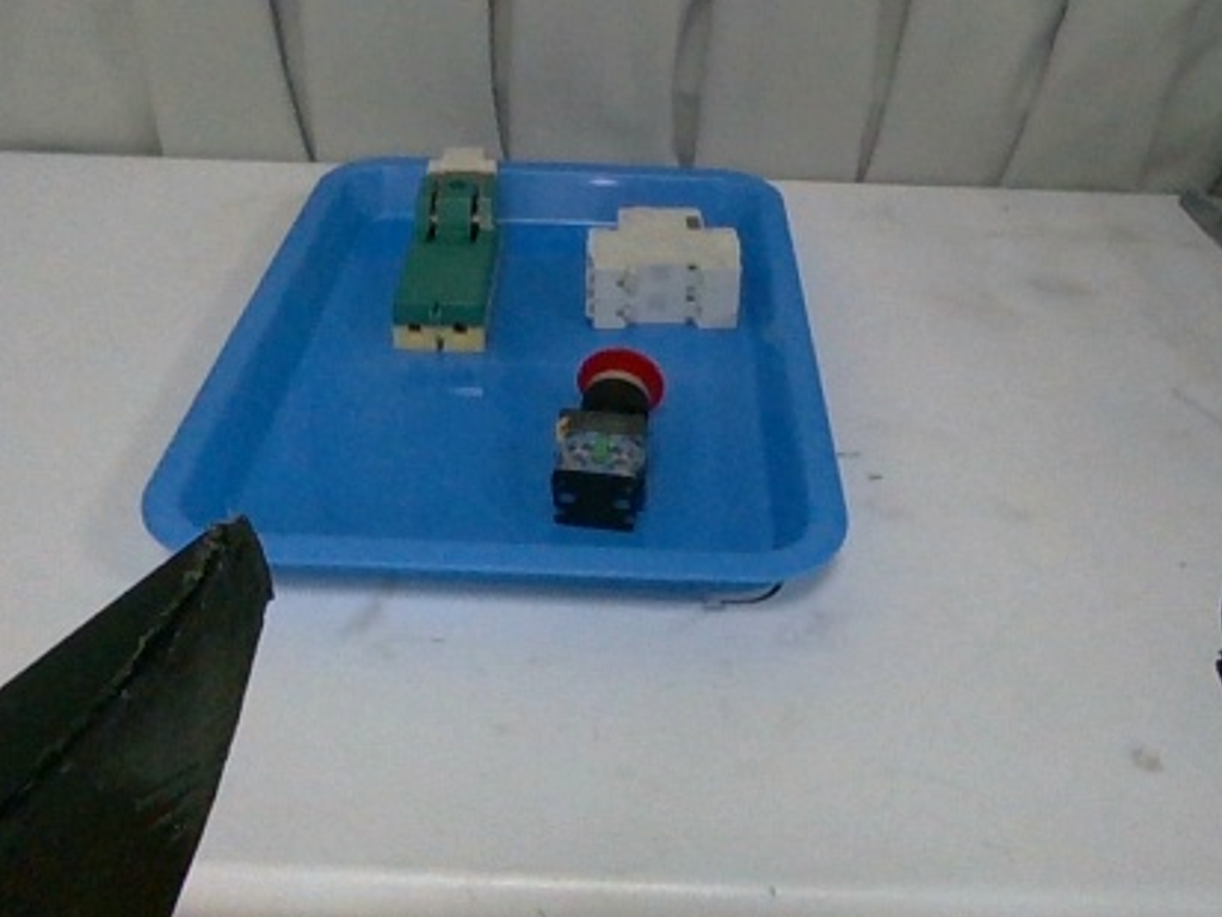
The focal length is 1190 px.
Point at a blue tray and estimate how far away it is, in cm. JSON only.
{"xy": [371, 459], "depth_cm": 50.3}
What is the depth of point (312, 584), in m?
0.442
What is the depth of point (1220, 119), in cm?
70.2
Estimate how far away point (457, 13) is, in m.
0.669
